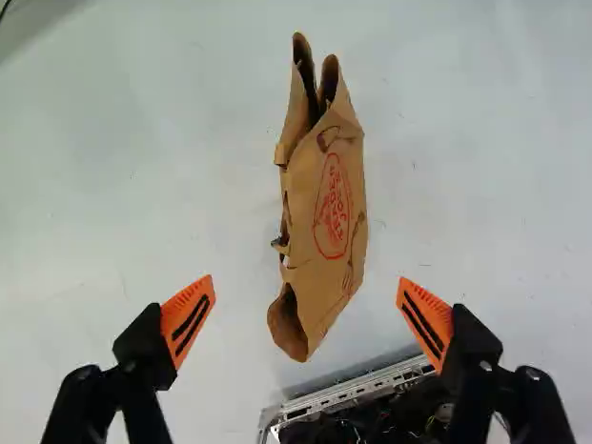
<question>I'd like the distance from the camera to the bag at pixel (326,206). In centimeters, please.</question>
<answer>About 36.4 centimeters.</answer>
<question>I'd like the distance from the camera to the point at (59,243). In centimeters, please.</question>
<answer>About 66.5 centimeters.</answer>
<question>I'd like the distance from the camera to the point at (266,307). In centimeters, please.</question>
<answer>About 64.2 centimeters.</answer>
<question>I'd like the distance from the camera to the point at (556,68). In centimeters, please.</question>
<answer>About 49.0 centimeters.</answer>
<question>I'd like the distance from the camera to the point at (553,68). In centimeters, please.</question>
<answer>About 49.1 centimeters.</answer>
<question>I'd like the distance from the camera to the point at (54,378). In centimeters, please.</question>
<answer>About 75.8 centimeters.</answer>
